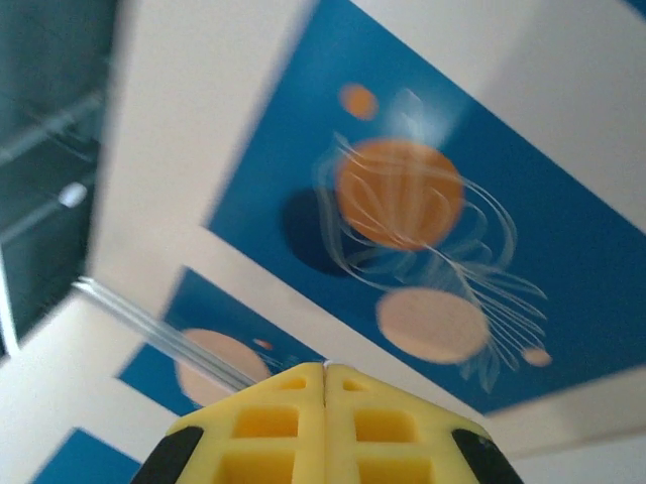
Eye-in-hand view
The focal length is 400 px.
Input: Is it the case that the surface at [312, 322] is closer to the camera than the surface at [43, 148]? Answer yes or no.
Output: Yes
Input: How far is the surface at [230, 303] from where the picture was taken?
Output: Around 0.767 meters
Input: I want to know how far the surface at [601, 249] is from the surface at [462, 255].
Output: Around 0.150 meters
